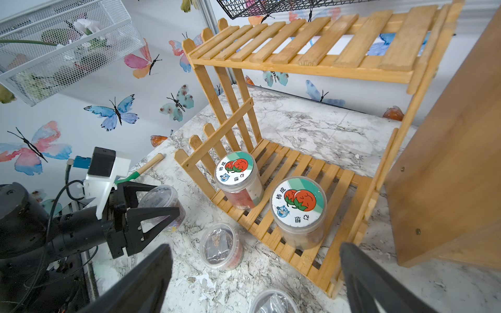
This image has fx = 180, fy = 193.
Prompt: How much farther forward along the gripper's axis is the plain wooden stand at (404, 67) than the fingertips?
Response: about 0.069m

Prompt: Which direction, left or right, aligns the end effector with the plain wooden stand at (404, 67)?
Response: right

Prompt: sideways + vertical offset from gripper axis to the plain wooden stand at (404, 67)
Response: right: 0.103m, then up: 0.084m

